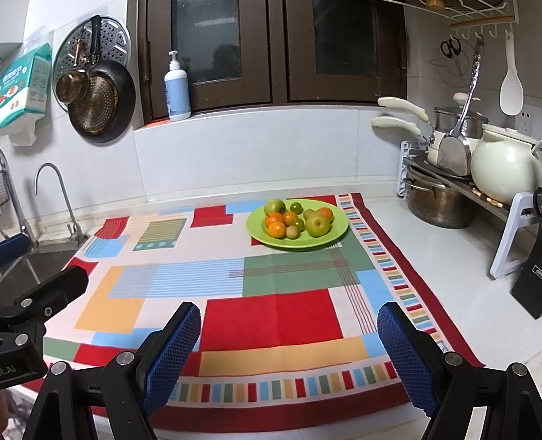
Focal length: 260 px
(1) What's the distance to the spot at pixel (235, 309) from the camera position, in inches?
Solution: 14.4 in or so.
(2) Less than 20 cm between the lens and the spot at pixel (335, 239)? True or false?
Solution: False.
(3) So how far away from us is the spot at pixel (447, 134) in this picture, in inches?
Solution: The spot at pixel (447, 134) sits about 17.7 in away.
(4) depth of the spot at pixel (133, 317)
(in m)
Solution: Roughly 0.351 m.
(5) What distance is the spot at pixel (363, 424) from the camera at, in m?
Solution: Around 0.192 m.
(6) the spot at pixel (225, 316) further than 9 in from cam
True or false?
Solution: True.
